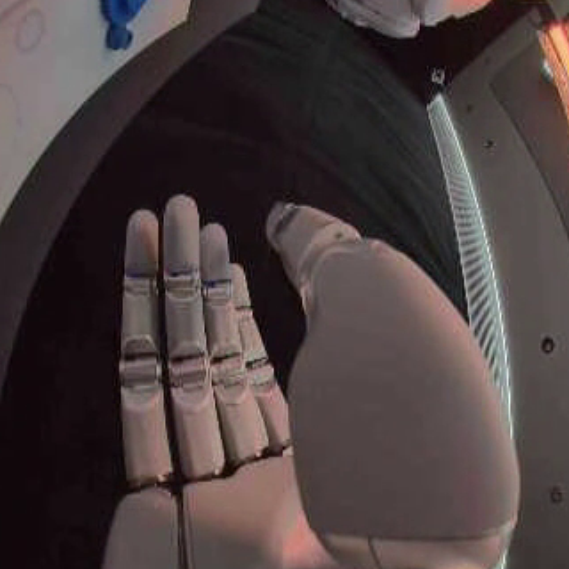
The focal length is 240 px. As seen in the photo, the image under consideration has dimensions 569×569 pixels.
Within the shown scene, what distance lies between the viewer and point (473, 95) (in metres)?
1.534

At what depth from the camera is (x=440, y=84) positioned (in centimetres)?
198.5

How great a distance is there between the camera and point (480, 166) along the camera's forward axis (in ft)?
4.314

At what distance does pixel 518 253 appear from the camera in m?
0.920

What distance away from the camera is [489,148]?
127.0cm
